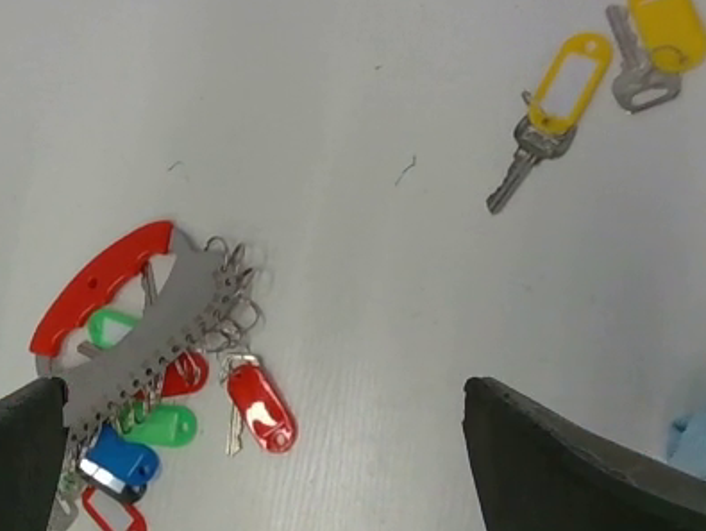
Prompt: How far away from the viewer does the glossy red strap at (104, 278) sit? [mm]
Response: Looks like 391 mm.

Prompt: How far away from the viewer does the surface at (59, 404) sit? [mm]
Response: Looks like 138 mm.

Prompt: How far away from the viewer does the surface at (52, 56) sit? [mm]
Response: Looks like 445 mm.

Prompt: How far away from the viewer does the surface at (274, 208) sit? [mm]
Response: Looks like 369 mm.

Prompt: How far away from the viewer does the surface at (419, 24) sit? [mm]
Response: Looks like 363 mm.

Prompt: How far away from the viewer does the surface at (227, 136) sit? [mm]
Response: Looks like 388 mm.

